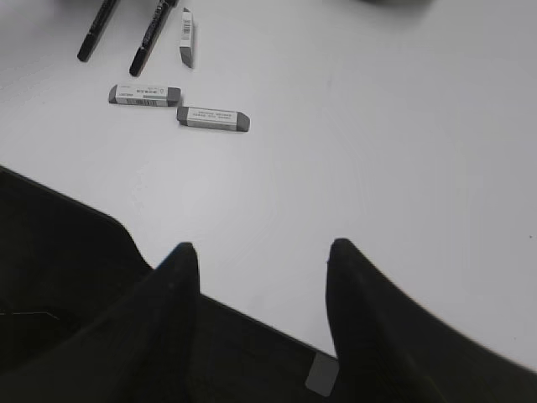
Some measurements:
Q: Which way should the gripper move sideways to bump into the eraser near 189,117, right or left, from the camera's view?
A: Left
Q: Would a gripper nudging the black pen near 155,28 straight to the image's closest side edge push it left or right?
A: Left
